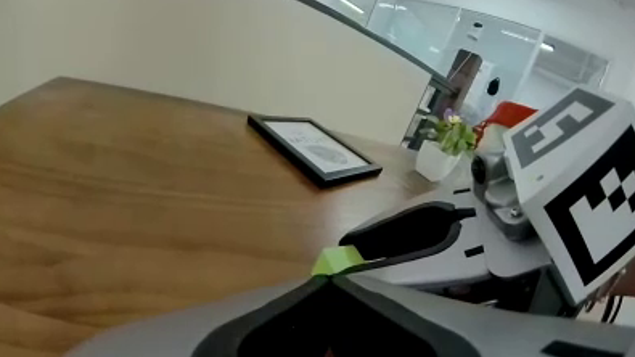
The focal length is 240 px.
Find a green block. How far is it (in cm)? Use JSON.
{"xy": [335, 262], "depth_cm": 16.3}
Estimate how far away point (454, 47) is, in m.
3.17
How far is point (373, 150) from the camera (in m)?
0.54
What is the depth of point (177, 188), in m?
0.21
